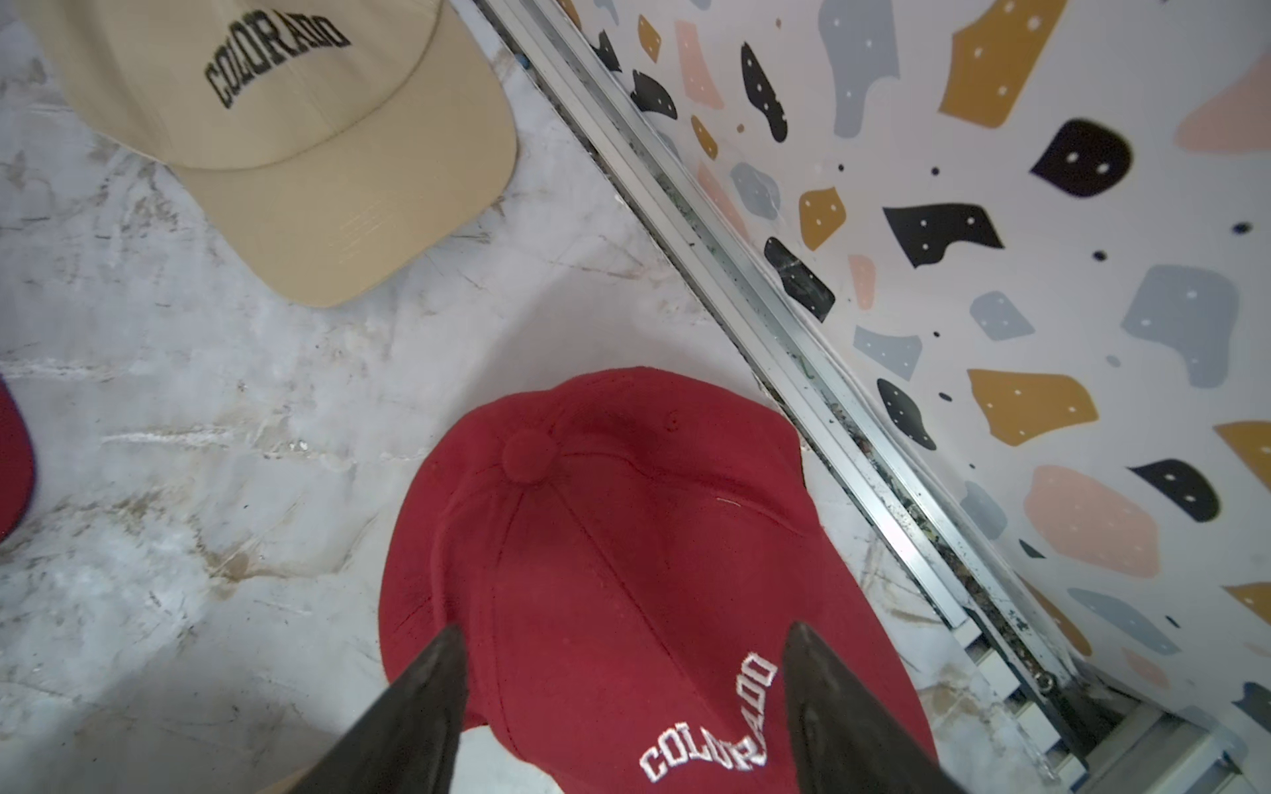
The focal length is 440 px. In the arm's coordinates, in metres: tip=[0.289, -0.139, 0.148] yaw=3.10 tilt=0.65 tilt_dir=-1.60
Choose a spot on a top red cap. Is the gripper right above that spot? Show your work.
Top red cap: pixel (611, 533)
Where the gripper would land: (630, 598)
Error right in the image: about -0.006 m
Error up in the image: about 0.018 m
Image right, in the arm's axes = (cos(yaw), sin(yaw)) = (cos(3.10), sin(3.10)) = (-0.999, 0.042)
Image up, in the arm's axes = (-sin(yaw), cos(yaw)) = (-0.042, -0.999)
Move = error right * image right + error up * image up = -0.006 * (-0.999, 0.042) + 0.018 * (-0.042, -0.999) = (0.005, -0.018) m
Target = tip + move = (0.289, -0.139) + (0.005, -0.018) = (0.294, -0.157) m
Distance to move = sqrt(0.005^2 + (-0.018)^2) = 0.019 m
Lined up (within 0.02 m)? 0.019 < 0.02, so yes
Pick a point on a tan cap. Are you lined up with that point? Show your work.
Tan cap: pixel (324, 117)
Where the gripper would land: (630, 598)
Error right in the image: about -0.154 m
Error up in the image: about 0.201 m
Image right, in the arm's axes = (cos(yaw), sin(yaw)) = (cos(3.10), sin(3.10)) = (-0.999, 0.042)
Image up, in the arm's axes = (-sin(yaw), cos(yaw)) = (-0.042, -0.999)
Move = error right * image right + error up * image up = -0.154 * (-0.999, 0.042) + 0.201 * (-0.042, -0.999) = (0.145, -0.207) m
Target = tip + move = (0.289, -0.139) + (0.145, -0.207) = (0.434, -0.346) m
Distance to move = sqrt(0.145^2 + (-0.207)^2) = 0.253 m
Lined up (within 0.02 m)? 0.253 >= 0.02, so no
